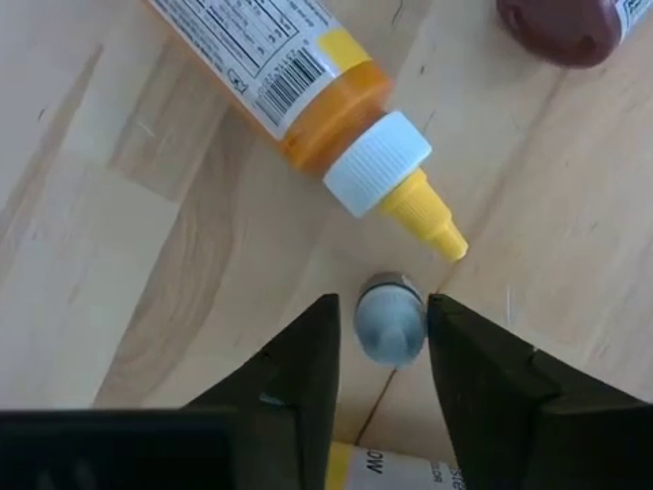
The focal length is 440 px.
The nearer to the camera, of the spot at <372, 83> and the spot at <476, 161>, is the spot at <372, 83>.
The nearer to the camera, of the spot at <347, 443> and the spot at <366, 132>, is the spot at <366, 132>.
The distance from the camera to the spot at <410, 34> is 13.2 cm.
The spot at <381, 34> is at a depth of 13.3 cm.
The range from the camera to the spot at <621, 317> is 12.9 cm.
